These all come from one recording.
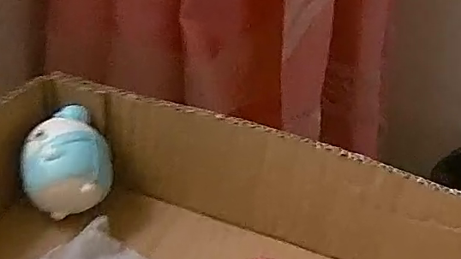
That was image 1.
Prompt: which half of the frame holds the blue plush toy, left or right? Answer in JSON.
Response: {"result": "left"}

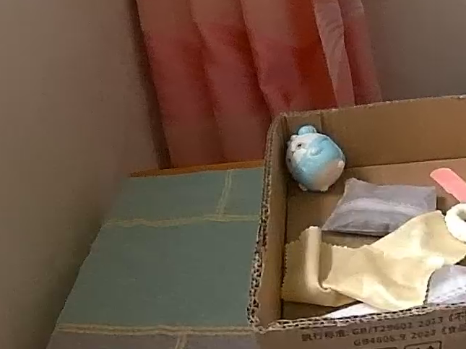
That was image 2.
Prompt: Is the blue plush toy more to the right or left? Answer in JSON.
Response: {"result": "right"}

